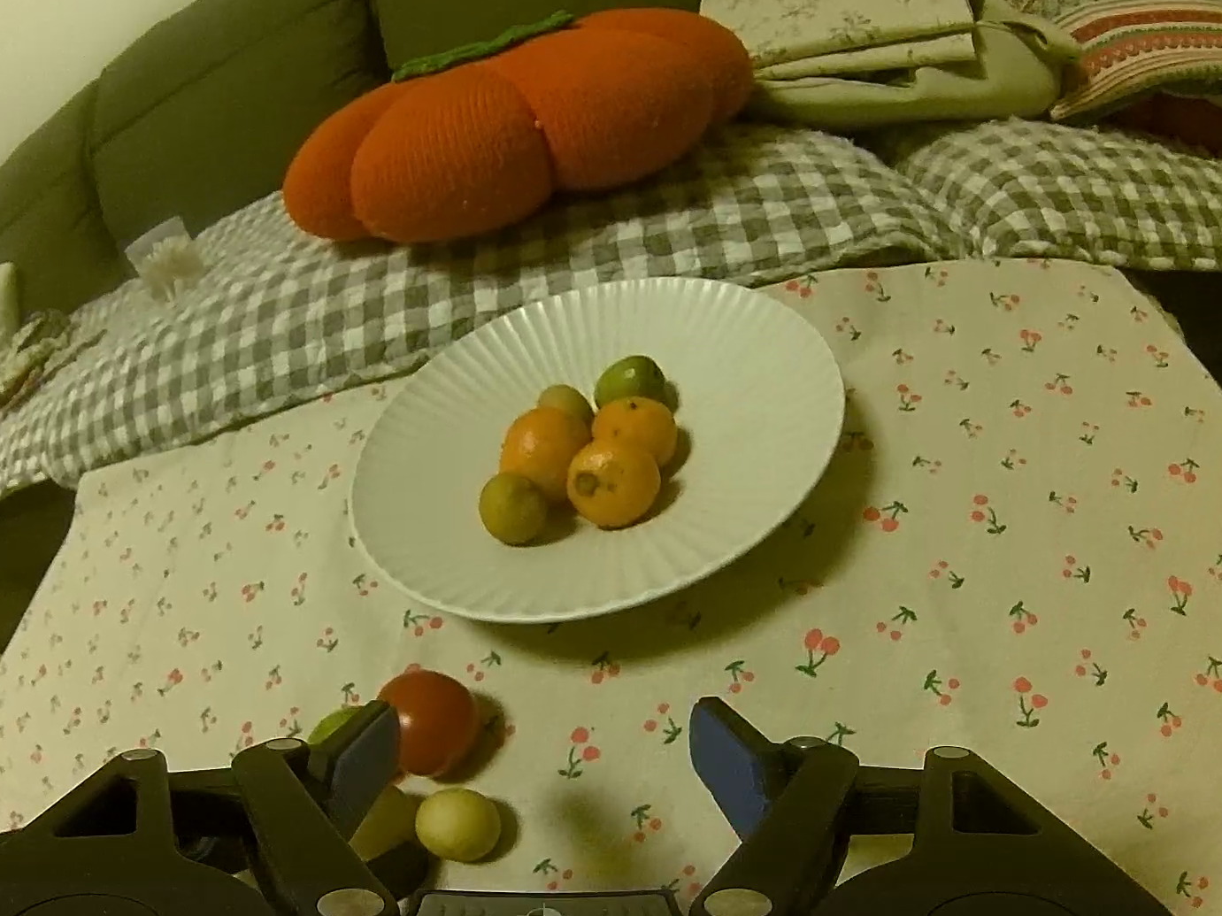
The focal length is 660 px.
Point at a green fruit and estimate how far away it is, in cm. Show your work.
Pixel: (635, 374)
Opposite edges: (597, 381), (665, 380)
Apparent span = √((665 − 597)² + (381 − 380)²) = 68 px
Real span ≈ 3.0 cm
Distance from the camera = focal length × real span / apparent span = 660 × 3.0 / 68 = 29.1 cm
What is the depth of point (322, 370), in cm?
40.7
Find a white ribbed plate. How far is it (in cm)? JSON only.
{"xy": [758, 382], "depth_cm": 26.5}
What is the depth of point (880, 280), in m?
0.297
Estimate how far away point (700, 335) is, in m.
0.295
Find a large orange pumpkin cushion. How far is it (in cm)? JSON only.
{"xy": [449, 155], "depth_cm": 32.4}
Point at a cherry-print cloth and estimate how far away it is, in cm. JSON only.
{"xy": [1014, 566], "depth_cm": 19.6}
